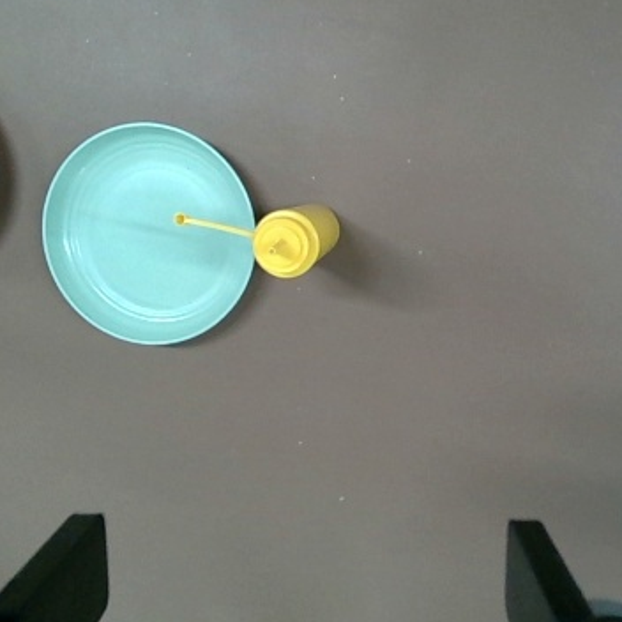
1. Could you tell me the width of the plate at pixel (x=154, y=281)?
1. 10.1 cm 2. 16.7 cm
2
